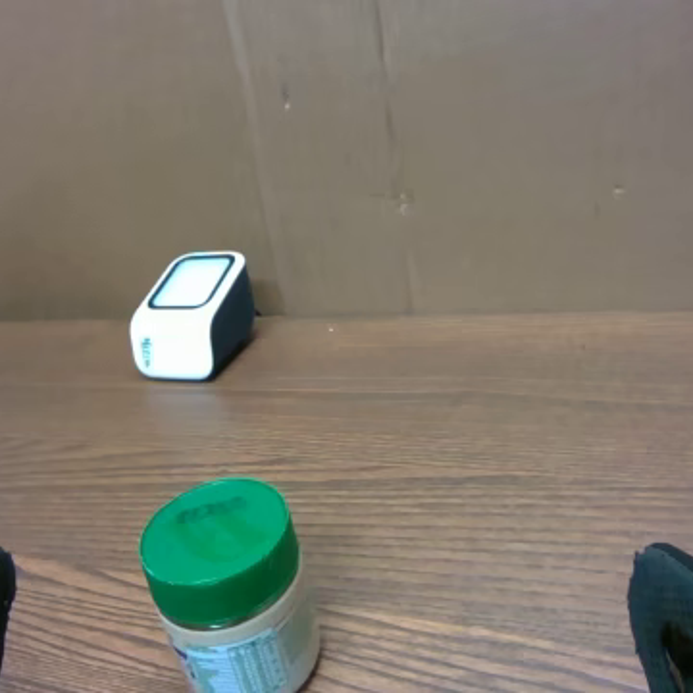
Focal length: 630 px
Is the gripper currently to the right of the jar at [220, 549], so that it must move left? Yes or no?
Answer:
Yes
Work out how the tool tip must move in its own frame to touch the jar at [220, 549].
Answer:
Left 0.047 m, down 0.111 m, forward 0.125 m
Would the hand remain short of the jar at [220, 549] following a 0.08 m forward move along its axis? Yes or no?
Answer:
Yes
